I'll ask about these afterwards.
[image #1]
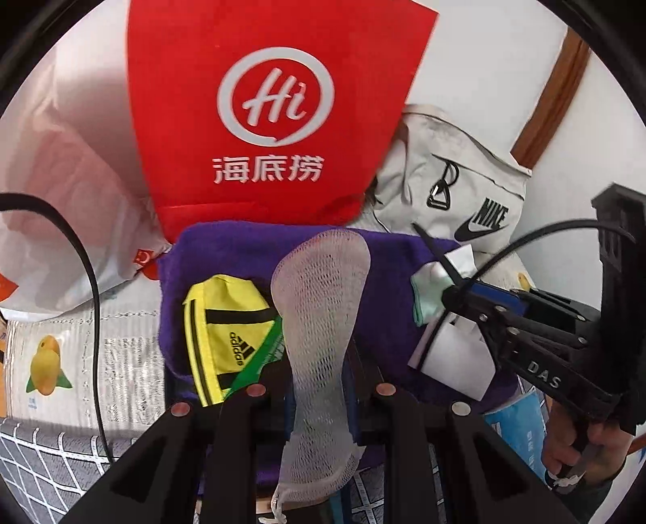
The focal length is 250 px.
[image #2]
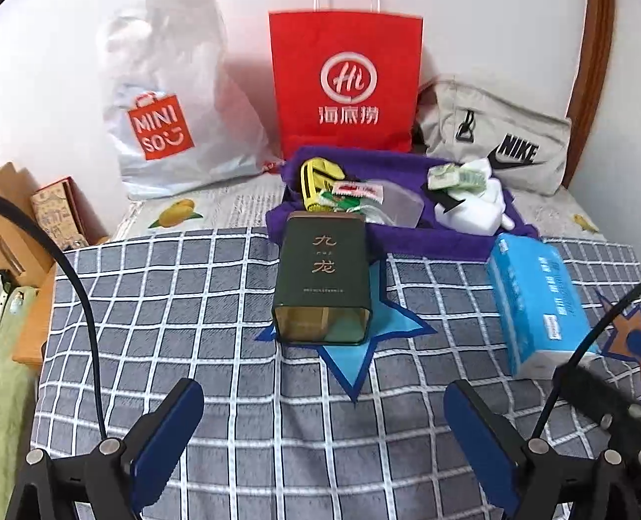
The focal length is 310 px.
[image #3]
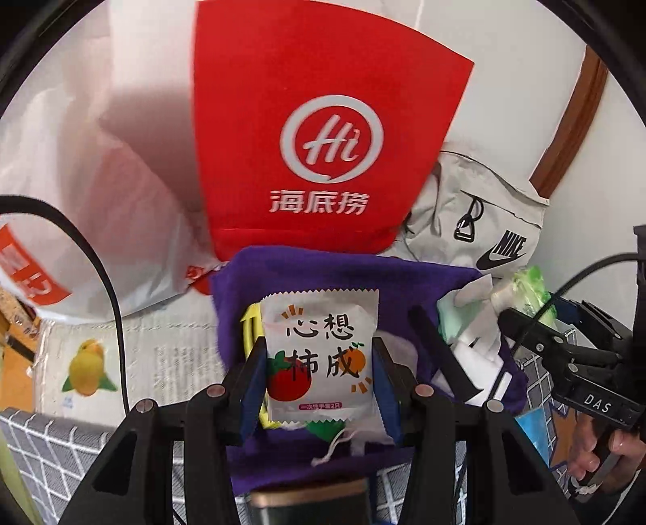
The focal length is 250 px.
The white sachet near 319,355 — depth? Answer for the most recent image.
10.5 cm.
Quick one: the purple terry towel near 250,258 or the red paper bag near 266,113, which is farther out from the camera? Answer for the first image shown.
The purple terry towel.
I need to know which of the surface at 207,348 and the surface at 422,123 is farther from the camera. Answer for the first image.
The surface at 422,123.
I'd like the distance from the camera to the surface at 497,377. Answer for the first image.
19.5 cm.
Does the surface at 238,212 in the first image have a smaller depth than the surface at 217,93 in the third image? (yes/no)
No.
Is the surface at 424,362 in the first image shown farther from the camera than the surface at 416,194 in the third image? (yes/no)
No.
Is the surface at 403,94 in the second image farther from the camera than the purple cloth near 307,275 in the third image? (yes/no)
Yes.
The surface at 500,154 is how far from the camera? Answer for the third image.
36.9 cm.
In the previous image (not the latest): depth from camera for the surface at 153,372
24.6 cm.
